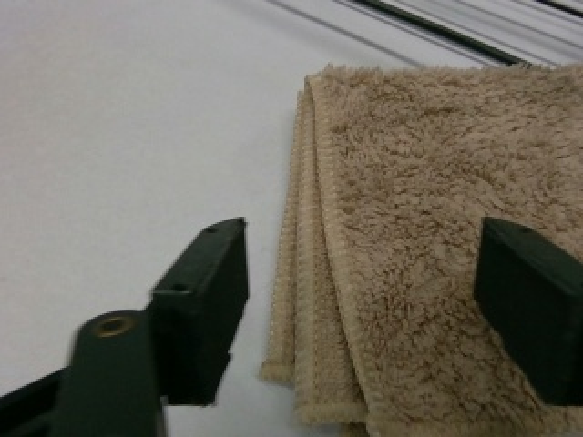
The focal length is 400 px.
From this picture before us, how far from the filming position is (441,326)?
0.104 metres

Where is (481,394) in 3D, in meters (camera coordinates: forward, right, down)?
(0.097, 0.049, 0.045)

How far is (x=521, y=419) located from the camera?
0.297 ft

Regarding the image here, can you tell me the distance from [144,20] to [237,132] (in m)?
0.095

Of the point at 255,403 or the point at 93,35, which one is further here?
the point at 93,35

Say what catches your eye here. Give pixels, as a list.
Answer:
- towel (489,210)

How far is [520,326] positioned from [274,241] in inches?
3.44

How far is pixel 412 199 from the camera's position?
4.98 inches

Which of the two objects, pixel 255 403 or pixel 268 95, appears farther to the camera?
pixel 268 95

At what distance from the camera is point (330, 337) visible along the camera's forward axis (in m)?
0.108

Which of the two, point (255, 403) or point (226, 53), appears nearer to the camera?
point (255, 403)

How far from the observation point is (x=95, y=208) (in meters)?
0.157

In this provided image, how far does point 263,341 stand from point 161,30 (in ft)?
0.550

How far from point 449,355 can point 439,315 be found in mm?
11

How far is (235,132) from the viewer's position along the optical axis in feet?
0.557

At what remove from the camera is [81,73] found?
0.196 meters

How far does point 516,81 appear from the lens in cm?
14.4

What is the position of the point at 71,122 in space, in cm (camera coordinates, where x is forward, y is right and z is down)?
(18.1, -9.5, -4.2)
